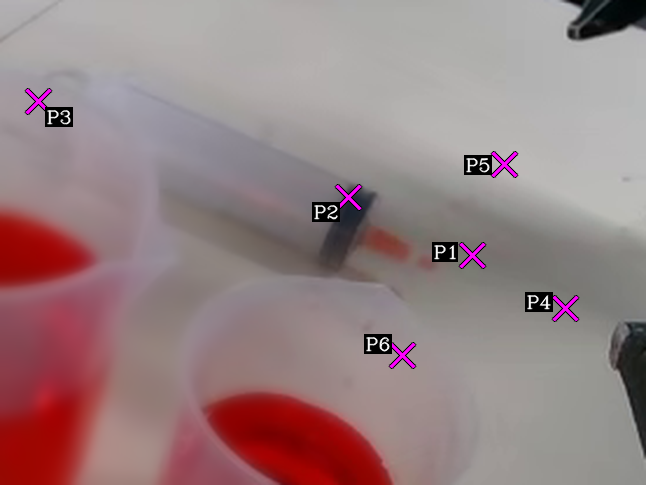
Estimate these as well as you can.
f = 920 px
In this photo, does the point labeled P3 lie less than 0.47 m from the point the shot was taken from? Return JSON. {"result": true}
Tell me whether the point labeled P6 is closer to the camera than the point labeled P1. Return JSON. {"result": true}
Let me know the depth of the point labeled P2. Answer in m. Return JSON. {"result_m": 0.40}
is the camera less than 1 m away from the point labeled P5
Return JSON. {"result": true}
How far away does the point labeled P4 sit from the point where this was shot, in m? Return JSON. {"result_m": 0.41}
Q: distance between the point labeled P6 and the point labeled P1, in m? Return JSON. {"result_m": 0.17}
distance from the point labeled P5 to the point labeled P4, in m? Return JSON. {"result_m": 0.11}
